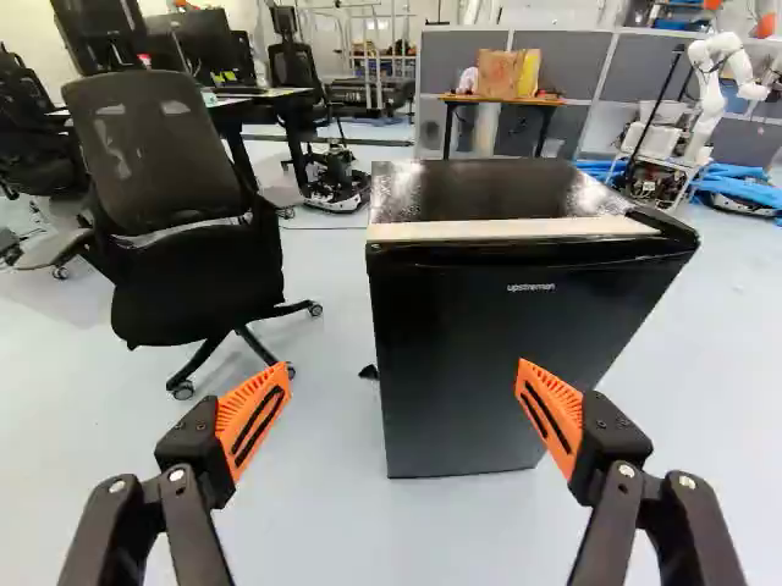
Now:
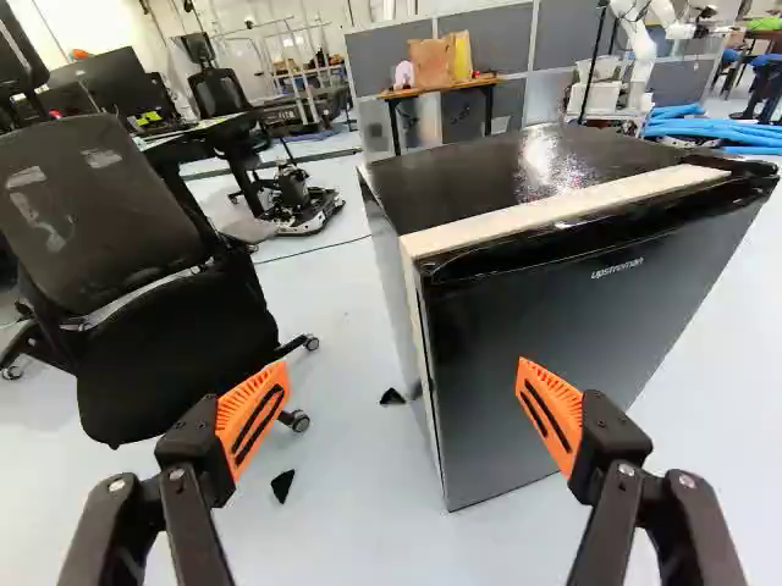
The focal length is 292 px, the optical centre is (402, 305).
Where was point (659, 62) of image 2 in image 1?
[727, 118]
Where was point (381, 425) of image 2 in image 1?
[354, 395]
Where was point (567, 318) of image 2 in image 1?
[494, 320]
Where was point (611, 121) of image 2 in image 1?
[663, 167]
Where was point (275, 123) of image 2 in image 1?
[339, 103]
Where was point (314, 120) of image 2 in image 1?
[378, 106]
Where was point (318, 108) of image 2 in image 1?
[384, 95]
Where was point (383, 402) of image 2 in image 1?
[361, 374]
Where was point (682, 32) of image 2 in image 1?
[755, 93]
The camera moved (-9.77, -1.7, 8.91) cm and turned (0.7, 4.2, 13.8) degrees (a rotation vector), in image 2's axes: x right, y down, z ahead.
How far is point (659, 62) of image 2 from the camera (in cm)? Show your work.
In image 1: (727, 118)
Lens distortion: too large to triangulate
Depth ≈ 239.6 cm
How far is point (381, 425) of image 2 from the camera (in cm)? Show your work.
In image 1: (354, 395)
Lens distortion: small
With the camera's turn undone = (354, 395) rotated by (-0.7, -4.2, -13.8) degrees = (356, 412)
Disparity in x = 356 − 381 = -25 px
Pixels from centre = 356 − 402 = -46 px
Depth = (focal length × move right − pixels from centre × move ahead) ÷ disparity = (292 × (-9.77) − (-46) × 8.91) ÷ (-25) = (-2852.84 − (-409.86)) ÷ (-25) = -2442.98 ÷ (-25) = 97.7 cm
